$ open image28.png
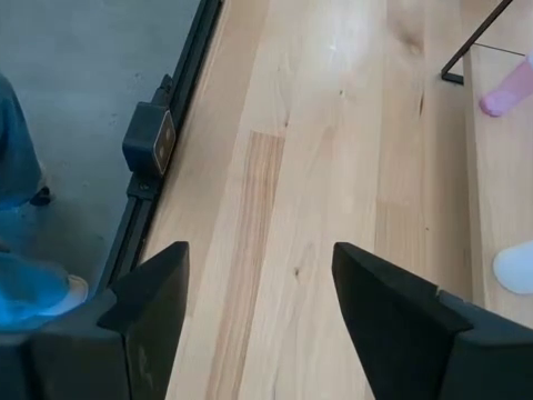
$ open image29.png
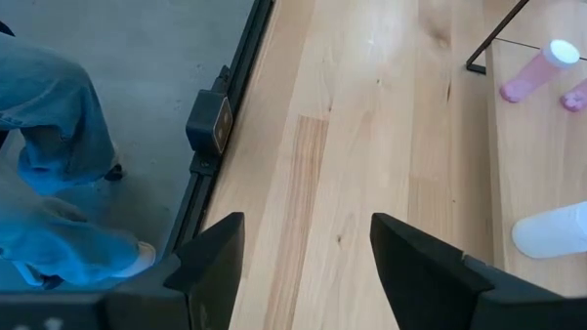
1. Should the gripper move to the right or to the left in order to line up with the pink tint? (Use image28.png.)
Right
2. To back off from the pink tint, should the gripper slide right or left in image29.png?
Left
